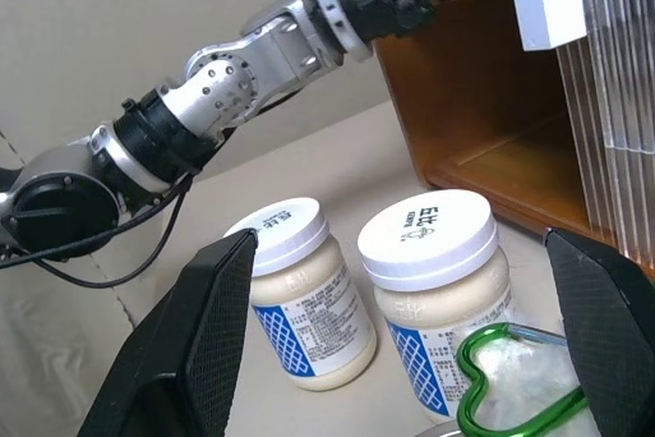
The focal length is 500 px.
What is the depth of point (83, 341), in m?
1.009
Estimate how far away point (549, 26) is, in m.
0.198
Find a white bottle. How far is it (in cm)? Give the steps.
Location: (436, 262)
Opposite edges: (388, 322), (508, 282)
Size in the image = sqrt((508 - 388)^2 + (322 - 282)^2) = 126 px
Actual size ≈ 5.1 cm
Depth = focal length * actual size / size in the image = 500 * 5.1 / 126 = 20.2 cm
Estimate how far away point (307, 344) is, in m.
0.256
